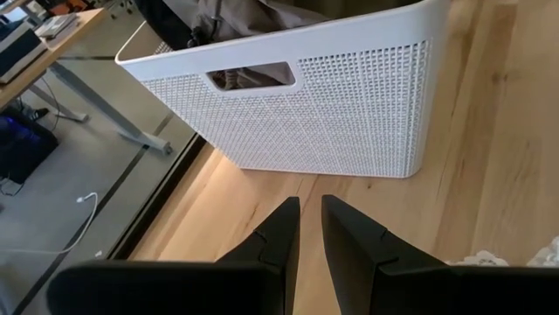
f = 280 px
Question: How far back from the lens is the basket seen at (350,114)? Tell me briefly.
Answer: Approximately 9.8 inches.

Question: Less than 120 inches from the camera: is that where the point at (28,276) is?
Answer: Yes

